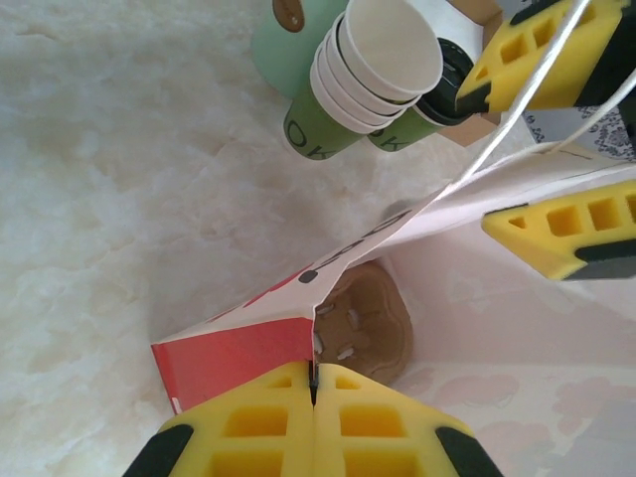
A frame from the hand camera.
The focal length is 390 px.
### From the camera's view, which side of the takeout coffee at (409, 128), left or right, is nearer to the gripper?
Left.

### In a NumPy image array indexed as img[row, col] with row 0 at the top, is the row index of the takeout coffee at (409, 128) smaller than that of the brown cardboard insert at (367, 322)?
Yes.

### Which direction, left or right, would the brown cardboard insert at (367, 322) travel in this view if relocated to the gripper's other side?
Left.

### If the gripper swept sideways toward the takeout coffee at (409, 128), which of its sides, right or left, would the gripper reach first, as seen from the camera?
Left.

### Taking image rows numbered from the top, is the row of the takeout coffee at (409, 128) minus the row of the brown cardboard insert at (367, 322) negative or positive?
Negative.

